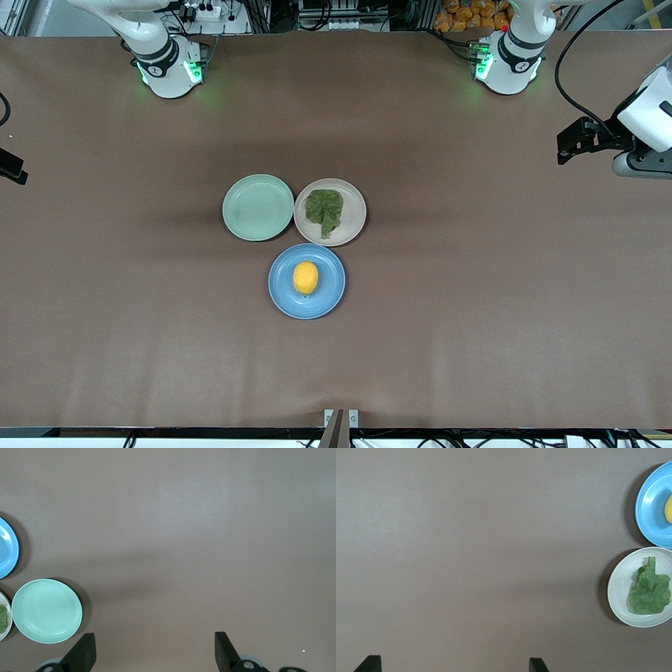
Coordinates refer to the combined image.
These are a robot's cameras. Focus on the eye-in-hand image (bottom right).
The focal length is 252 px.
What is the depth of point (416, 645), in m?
0.64
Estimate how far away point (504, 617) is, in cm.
62.8
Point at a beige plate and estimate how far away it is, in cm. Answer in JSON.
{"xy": [621, 605], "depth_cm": 61.9}
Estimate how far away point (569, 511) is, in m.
0.58
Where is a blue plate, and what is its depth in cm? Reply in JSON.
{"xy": [650, 514], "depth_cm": 58.2}
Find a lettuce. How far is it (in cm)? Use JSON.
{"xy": [649, 590], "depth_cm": 60.4}
